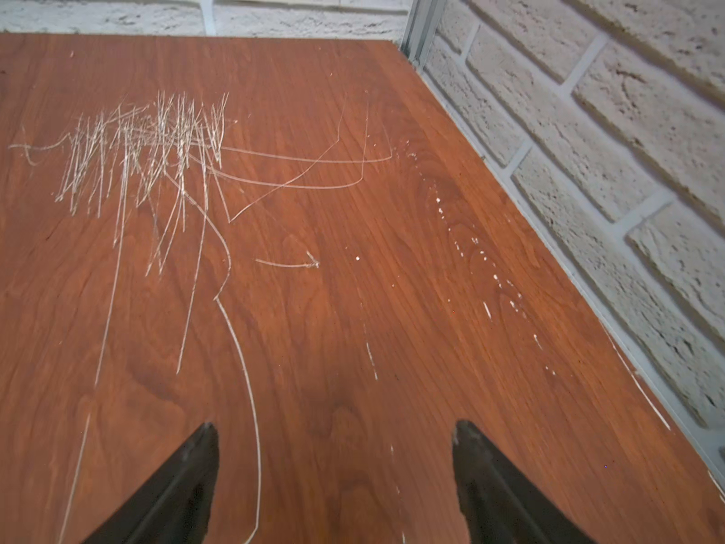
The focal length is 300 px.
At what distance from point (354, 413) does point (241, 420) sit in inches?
2.35

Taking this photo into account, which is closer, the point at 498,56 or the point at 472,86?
the point at 498,56

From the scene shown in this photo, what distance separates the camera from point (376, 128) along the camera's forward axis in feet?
1.028

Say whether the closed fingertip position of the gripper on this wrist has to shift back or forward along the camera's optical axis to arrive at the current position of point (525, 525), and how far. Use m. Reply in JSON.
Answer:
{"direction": "back", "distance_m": 0.033}

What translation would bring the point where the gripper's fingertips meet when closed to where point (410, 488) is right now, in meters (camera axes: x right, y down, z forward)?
(0.031, 0.052, 0.061)

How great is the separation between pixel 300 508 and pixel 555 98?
14.23 inches

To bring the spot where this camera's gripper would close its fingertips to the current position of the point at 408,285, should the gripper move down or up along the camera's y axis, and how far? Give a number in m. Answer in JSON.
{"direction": "up", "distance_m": 0.040}

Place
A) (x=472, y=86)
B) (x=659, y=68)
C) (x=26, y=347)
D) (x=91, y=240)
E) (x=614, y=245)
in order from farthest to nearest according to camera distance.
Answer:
(x=472, y=86)
(x=614, y=245)
(x=659, y=68)
(x=91, y=240)
(x=26, y=347)

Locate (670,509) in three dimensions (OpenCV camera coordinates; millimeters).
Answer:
(167, 120, 182)

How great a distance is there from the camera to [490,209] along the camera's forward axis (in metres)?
0.282

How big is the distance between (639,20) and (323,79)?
10.67 inches

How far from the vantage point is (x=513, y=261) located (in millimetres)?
256

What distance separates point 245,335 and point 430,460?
0.396 feet

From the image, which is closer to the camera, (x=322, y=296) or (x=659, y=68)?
(x=322, y=296)

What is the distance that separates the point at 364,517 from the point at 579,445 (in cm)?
13.2

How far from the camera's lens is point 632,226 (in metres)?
0.255

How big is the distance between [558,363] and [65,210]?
346 mm

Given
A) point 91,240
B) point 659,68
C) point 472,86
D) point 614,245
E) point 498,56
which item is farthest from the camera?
point 472,86

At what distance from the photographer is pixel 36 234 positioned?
0.179 metres

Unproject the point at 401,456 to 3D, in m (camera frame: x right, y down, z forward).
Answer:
(0.020, 0.090, 0.163)

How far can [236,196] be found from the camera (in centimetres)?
22.8

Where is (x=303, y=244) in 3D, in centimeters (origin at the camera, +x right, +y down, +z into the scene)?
(-4.4, -1.9, 21.9)

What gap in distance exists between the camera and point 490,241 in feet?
0.860

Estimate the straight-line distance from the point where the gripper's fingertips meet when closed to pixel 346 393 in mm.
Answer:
79

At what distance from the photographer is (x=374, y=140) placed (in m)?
0.301

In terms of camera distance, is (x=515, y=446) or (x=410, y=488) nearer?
(x=410, y=488)

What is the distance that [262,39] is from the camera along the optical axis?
36.2 centimetres
